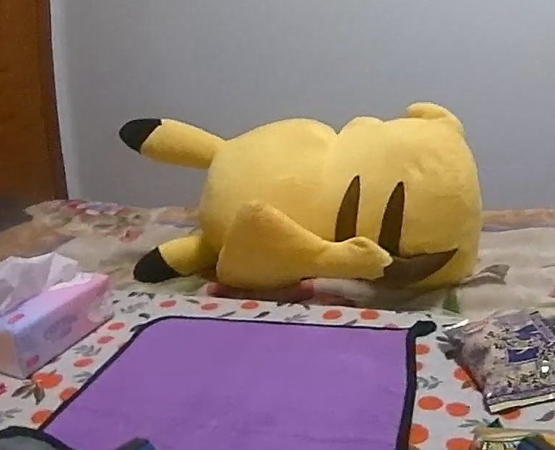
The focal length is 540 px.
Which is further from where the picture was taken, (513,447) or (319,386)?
(319,386)

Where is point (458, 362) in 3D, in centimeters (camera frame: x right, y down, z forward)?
(16.9, 12.6, 47.2)

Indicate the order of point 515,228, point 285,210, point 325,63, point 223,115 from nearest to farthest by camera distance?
point 285,210
point 515,228
point 325,63
point 223,115

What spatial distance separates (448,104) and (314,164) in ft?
3.56

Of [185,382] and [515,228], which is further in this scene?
[515,228]

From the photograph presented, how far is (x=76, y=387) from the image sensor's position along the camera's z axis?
46.7cm

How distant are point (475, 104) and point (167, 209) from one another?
3.355 feet

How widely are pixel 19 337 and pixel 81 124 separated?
1.73 metres

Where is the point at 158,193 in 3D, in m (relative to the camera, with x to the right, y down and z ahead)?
(-0.450, -0.129, 2.015)

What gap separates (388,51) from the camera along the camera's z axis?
163.4 cm

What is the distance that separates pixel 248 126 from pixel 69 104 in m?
0.78

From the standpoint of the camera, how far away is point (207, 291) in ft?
2.38

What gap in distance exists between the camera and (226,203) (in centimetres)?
70.3

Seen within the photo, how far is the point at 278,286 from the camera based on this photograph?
2.253 ft

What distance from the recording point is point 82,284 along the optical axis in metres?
0.58

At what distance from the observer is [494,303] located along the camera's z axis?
0.63m

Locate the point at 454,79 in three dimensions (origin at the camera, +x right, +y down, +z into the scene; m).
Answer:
(0.538, -0.472, 1.590)

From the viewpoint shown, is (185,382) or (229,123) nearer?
(185,382)

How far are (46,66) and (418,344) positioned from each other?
75.62 inches

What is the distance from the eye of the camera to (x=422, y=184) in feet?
2.07

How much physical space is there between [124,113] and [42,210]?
962 mm

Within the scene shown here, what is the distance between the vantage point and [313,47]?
170.3cm

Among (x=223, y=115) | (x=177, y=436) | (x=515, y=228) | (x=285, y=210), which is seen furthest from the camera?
(x=223, y=115)
